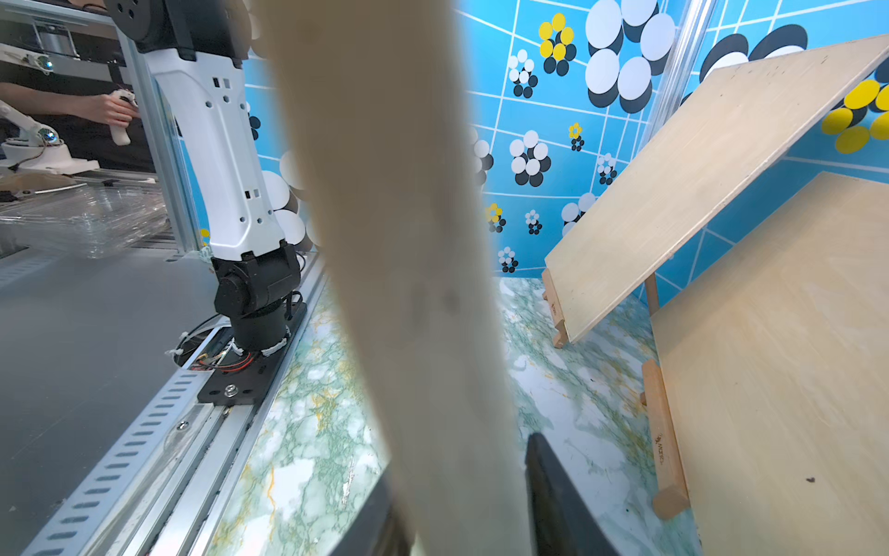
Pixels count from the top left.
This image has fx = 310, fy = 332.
required lateral move for the board near (770, 337) = Right.
measured depth of the board near (770, 337) = 33 cm.
